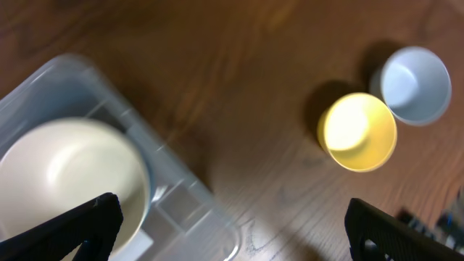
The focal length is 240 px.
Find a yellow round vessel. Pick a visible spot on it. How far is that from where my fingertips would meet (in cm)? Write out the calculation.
Where the fingertips would meet: at (229, 215), depth ~ 9.5 cm
Yellow round vessel: at (357, 127), depth ~ 40.1 cm
Forward = object depth - fingertip depth = 40.1 - 9.5 = 30.6 cm
Right of the fingertips ~ 21.8 cm
Down from the fingertips ~ -3.9 cm
Total distance = sqrt(forward**2 + right**2 + down**2) = sqrt(30.6**2 + 21.8**2 + (-3.9)**2) = 37.8 cm
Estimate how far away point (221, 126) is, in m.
0.381
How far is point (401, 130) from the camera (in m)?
0.413
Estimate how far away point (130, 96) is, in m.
0.367
